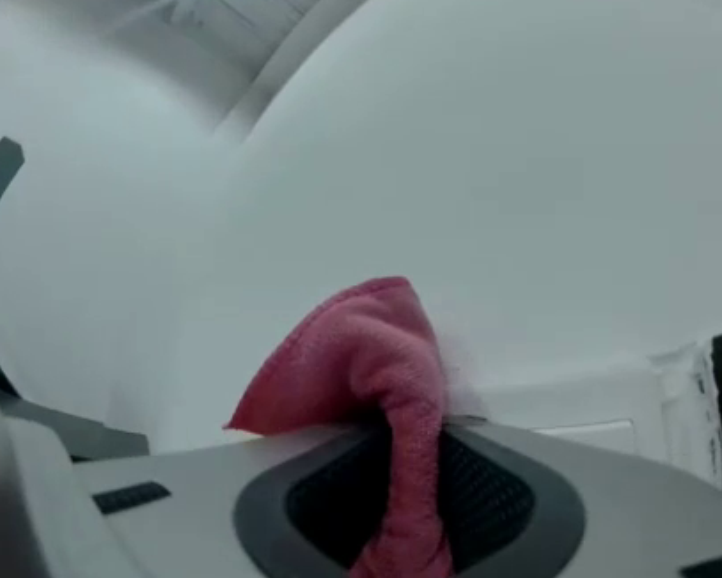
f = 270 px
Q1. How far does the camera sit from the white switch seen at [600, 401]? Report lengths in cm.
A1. 6.3

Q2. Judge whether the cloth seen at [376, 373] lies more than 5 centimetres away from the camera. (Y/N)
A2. Y

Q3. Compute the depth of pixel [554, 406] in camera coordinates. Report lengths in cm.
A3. 7.4

